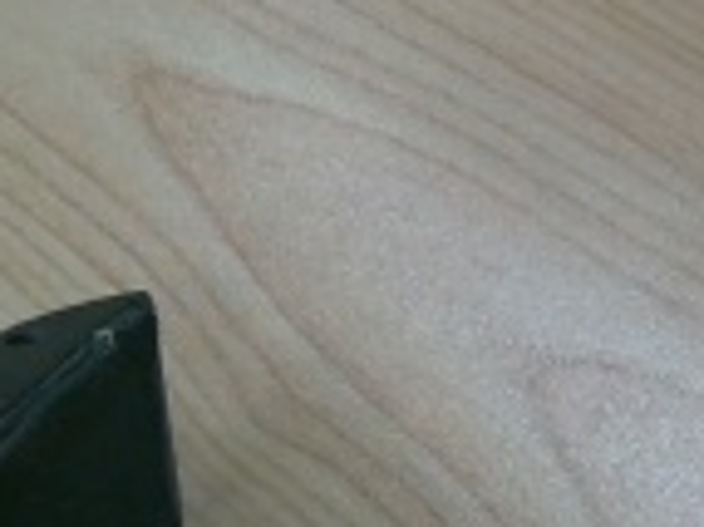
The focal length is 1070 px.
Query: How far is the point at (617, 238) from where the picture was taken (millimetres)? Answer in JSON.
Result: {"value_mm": 107}
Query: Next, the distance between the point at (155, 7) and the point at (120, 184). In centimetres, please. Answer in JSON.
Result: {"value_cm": 2.4}
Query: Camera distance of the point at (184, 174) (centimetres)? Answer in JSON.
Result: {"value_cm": 12.0}
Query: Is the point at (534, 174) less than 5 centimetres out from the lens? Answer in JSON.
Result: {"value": false}
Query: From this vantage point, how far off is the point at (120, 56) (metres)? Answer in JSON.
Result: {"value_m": 0.129}
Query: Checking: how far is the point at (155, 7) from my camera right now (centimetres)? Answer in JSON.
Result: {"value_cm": 13.2}
